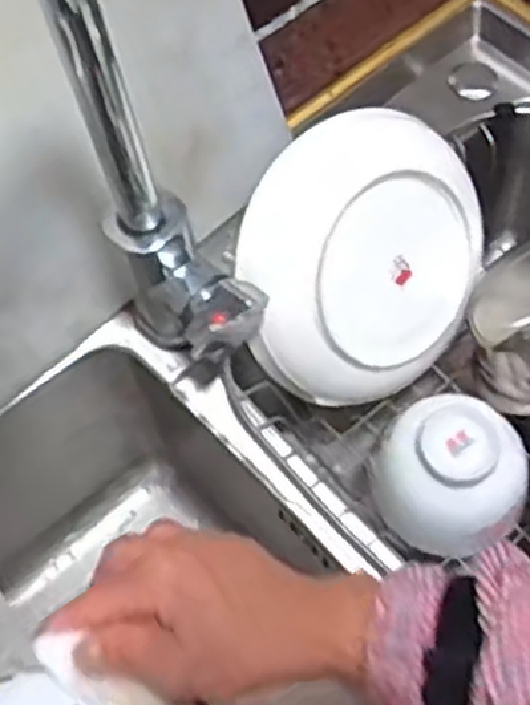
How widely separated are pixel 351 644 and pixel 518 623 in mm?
68

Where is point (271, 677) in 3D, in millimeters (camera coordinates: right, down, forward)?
(4, 132, 411)

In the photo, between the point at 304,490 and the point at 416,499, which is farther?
the point at 416,499

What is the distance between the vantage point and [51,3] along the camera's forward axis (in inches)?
14.94

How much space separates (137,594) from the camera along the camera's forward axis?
0.429 m

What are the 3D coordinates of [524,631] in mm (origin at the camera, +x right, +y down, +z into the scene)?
(98, 104, 365)

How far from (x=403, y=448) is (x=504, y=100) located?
278 millimetres

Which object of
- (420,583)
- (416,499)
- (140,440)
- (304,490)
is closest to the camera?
(420,583)

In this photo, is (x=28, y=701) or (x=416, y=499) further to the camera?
(x=416, y=499)

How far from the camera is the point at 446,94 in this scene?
709 millimetres

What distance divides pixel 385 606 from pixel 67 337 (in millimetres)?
302

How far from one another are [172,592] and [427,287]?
315 millimetres

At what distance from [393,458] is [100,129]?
0.310m

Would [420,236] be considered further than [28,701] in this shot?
Yes

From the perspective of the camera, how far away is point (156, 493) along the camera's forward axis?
78.2cm

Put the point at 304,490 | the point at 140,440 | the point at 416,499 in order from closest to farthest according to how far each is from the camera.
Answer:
1. the point at 304,490
2. the point at 416,499
3. the point at 140,440

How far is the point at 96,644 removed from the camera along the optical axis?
43.8 centimetres

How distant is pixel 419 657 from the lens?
0.378m

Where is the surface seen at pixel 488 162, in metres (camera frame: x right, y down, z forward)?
(0.167, -0.142, 0.700)

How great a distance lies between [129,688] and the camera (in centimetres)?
44.4

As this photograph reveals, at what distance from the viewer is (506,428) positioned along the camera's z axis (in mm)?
650

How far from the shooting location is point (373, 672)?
1.277 feet

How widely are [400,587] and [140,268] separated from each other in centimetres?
24.9
